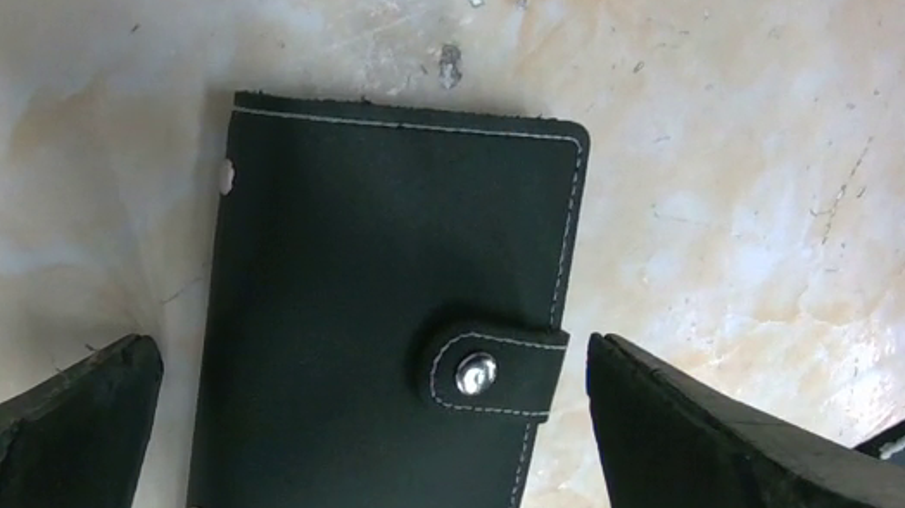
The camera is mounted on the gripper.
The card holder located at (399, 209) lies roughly 0.029 meters from the fingertips.
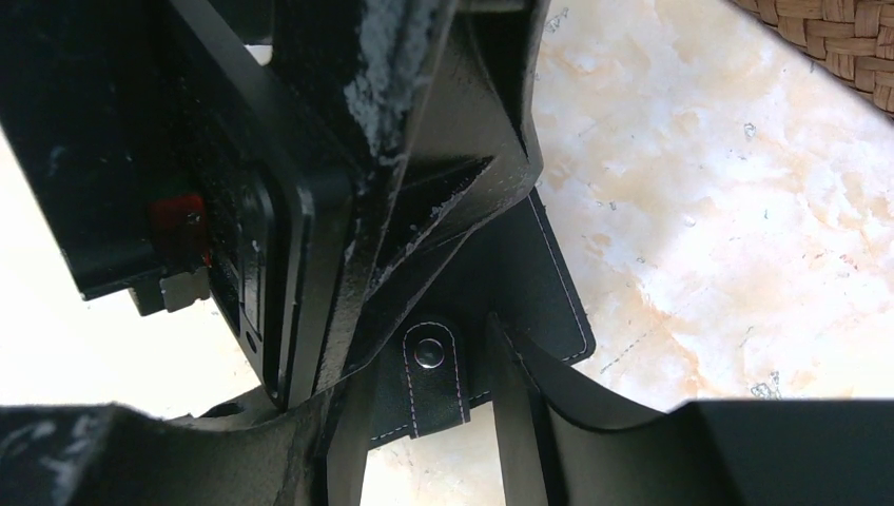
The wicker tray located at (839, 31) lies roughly 0.153 meters from the fingertips.
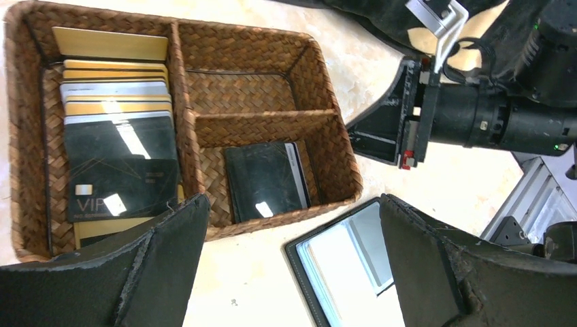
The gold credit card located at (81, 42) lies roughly 0.244 meters from the fingertips.
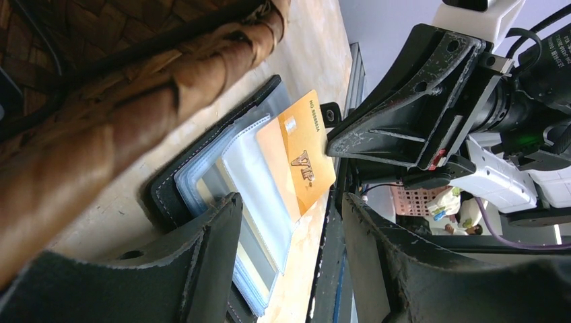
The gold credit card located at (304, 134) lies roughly 0.061 meters from the fingertips.
